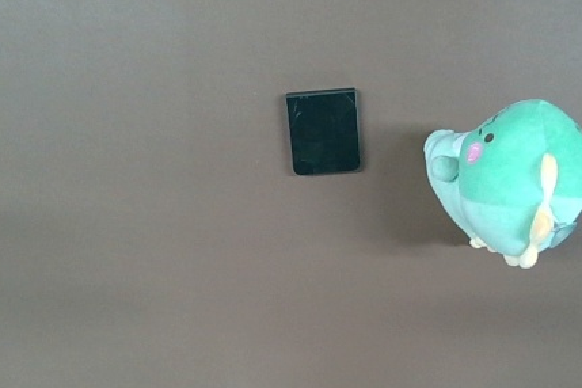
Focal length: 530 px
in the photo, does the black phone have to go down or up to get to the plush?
Down.
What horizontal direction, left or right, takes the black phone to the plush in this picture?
Right.
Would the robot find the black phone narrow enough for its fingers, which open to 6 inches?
Yes.
